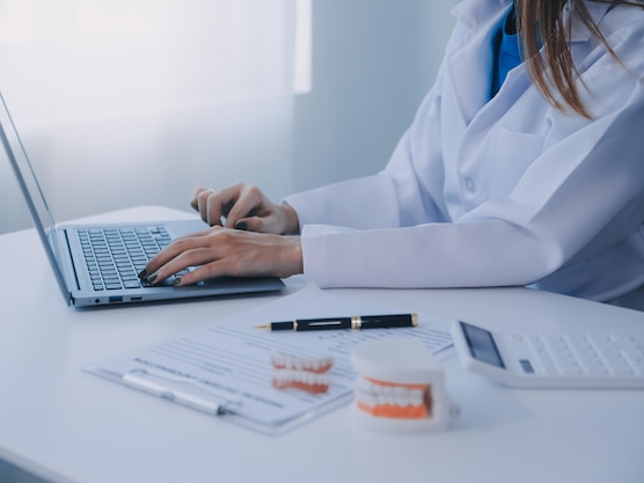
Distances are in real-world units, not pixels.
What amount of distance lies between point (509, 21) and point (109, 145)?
112cm

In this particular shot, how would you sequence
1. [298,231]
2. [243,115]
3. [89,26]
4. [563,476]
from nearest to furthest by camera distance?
[563,476]
[298,231]
[89,26]
[243,115]

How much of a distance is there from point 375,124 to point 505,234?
6.36 feet

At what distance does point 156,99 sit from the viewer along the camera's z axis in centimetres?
237

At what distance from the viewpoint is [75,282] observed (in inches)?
44.5

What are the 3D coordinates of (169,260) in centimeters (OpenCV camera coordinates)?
(-18, 2, 114)

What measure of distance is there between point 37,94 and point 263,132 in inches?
31.0

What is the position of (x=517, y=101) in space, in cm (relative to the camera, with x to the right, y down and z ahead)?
(27, -20, 136)

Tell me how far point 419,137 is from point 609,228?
1.56ft

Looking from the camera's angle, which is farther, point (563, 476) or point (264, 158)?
point (264, 158)

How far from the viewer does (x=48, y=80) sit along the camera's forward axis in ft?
6.88

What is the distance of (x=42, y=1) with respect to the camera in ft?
6.77

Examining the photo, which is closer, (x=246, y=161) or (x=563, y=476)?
(x=563, y=476)

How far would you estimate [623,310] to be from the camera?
3.61 ft

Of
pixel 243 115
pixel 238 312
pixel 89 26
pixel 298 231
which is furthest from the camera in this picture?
pixel 243 115

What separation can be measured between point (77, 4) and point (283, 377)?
5.04 feet

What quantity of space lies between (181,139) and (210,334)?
62.1 inches

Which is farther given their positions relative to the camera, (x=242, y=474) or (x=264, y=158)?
(x=264, y=158)

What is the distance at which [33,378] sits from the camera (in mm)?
884

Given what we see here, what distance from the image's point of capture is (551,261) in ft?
3.77

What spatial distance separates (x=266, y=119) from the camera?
8.94 ft

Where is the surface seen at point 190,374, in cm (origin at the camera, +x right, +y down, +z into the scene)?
(-12, 12, 86)

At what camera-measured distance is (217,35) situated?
2493 mm
